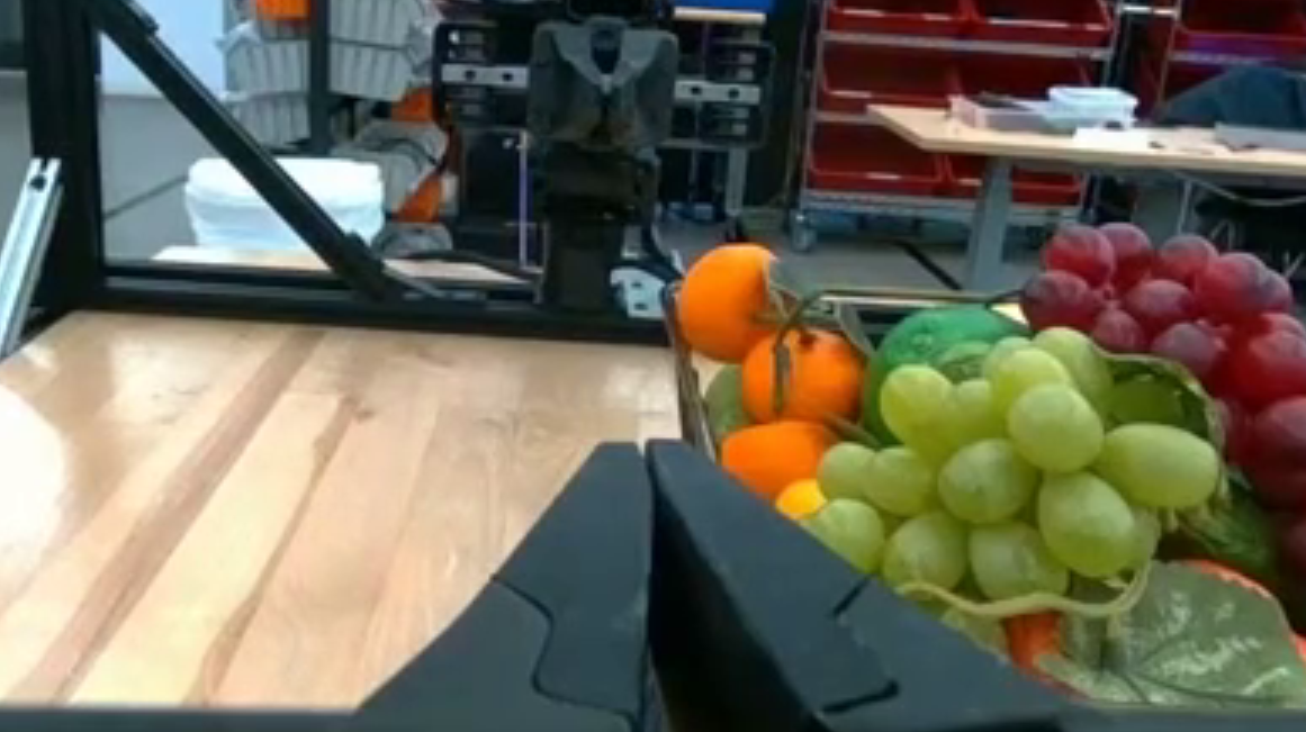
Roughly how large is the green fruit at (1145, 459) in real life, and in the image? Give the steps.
Physical span ≈ 2.3 cm
Opposite edges: (1105, 439), (1214, 493)
Apparent span = sqrt((1214 - 1105)^2 + (493 - 439)^2) = 122 px
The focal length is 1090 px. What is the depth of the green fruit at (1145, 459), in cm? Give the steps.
Depth = focal length * physical span / apparent span = 1090 * 2.3 / 122 = 20.5 cm
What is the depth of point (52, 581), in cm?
44.2
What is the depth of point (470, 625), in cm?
6.8
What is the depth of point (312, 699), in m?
0.379
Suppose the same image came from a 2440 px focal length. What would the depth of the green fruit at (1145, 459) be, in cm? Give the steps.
Depth = focal length * physical span / apparent span = 2440 * 2.3 / 122 = 46.0 cm
